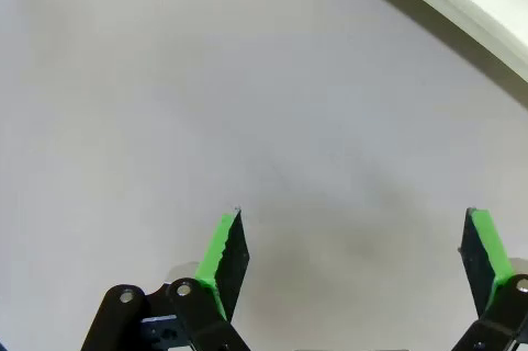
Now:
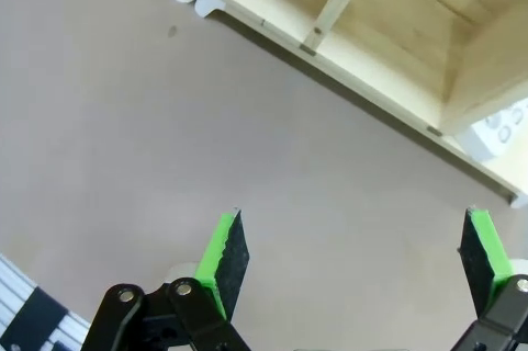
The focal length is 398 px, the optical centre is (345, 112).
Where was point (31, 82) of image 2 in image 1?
out of view
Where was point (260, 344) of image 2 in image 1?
out of view
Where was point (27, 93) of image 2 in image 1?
out of view
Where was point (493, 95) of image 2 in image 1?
out of view
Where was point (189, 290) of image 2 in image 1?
on the gripper
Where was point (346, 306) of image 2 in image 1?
out of view
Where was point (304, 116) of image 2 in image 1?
[397, 94]
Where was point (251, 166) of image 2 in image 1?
[284, 182]
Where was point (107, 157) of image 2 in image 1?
[50, 141]
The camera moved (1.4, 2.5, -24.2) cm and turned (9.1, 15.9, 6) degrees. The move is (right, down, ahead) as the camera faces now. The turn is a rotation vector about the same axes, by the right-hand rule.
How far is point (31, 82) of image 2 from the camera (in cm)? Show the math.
In image 1: out of view, so can't triangulate
Depth by eye ≈ 38.1 cm
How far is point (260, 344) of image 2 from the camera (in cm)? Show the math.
In image 1: out of view, so can't triangulate
Depth by eye ≈ 39.2 cm
